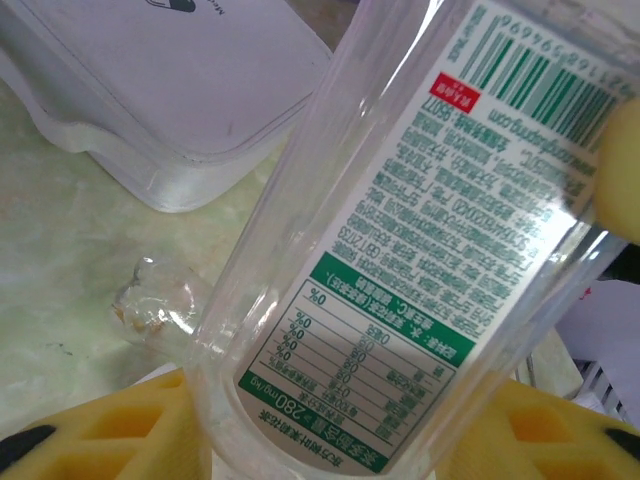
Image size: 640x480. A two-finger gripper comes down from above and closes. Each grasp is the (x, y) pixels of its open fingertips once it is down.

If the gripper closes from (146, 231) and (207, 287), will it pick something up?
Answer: No

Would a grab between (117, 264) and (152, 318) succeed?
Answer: Yes

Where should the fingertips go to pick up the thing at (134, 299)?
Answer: [[111, 257], [174, 315]]

